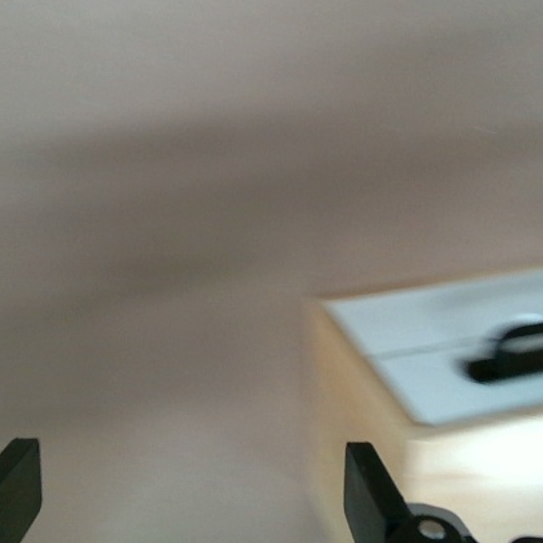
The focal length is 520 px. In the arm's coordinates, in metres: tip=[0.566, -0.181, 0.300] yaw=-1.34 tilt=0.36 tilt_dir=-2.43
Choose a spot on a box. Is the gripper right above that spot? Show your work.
Box: pixel (532, 454)
Spot straight below the gripper: (152, 190)
Gap right in the image ≈ 0.241 m
Gap up in the image ≈ -0.147 m
Image right, in the arm's axes = (cos(yaw), sin(yaw)) = (cos(-1.34), sin(-1.34)) = (0.229, -0.973)
Image up, in the arm's axes = (-sin(yaw), cos(yaw)) = (0.973, 0.229)
Move = gap right · image right + gap up · image up = 0.241 · (0.229, -0.973) + (-0.147) · (0.973, 0.229) = (-0.088, -0.268) m
New position = tip + move = (0.566, -0.181) + (-0.088, -0.268) = (0.478, -0.449) m
Distance to move = √((-0.088)² + (-0.268)²) = 0.282 m
Lined up (within 0.02 m)? 0.282 ≥ 0.02, so no
